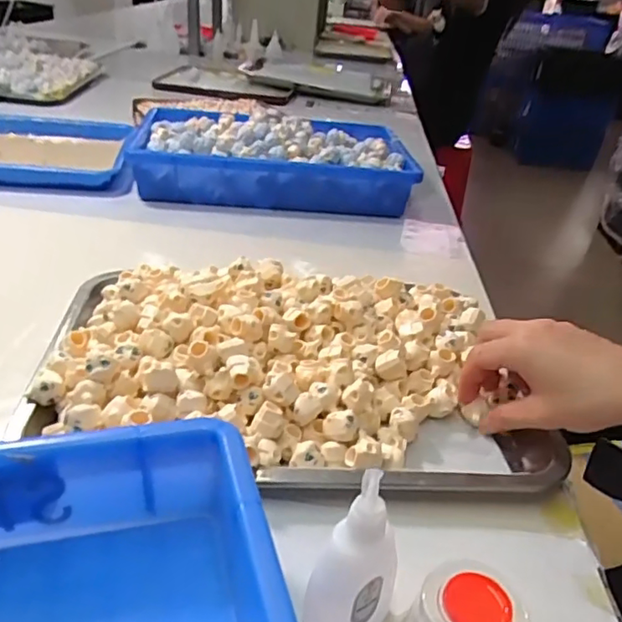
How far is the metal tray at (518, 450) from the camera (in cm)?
42.1
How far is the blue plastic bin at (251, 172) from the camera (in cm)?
78.2
